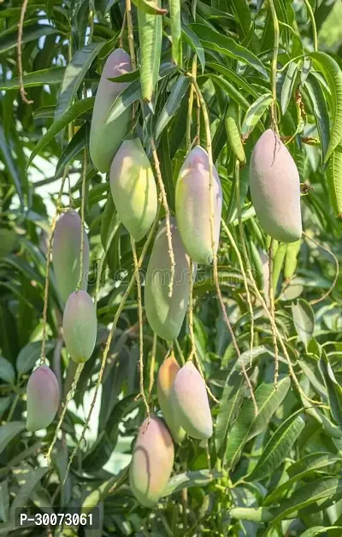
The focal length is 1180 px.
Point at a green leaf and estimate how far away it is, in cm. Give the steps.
Pixel: (253, 421)
Opposite edges: (226, 459), (285, 377)
Size in the image = √((285 - 226)² + (459 - 377)²) = 101 px
Actual size ≈ 14.1 cm
Distance = focal length · actual size / size in the image = 1180 · 14.1 / 101 = 164.7 cm
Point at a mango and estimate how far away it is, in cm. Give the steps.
Pixel: (101, 109)
Opposite edges: (101, 171), (118, 49)
Size in the image = √((118 - 101)² + (171 - 49)²) = 123 px
Actual size ≈ 12.9 cm
Distance = focal length · actual size / size in the image = 1180 · 12.9 / 123 = 123.8 cm
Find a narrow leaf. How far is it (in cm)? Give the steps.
Pixel: (278, 447)
Opposite edges: (252, 480), (301, 414)
Size in the image = √((301 - 252)² + (480 - 414)²) = 82 px
Actual size ≈ 11.3 cm
Distance = focal length · actual size / size in the image = 1180 · 11.3 / 82 = 162.6 cm
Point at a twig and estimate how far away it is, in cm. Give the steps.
Pixel: (213, 237)
Opposite edges: (190, 73), (256, 414)
Size in the image = √((256 - 190)² + (414 - 73)²) = 347 px
Actual size ≈ 36.3 cm
Distance = focal length · actual size / size in the image = 1180 · 36.3 / 347 = 123.4 cm
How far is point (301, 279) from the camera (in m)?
2.031
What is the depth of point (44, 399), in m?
1.383
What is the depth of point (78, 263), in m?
1.370
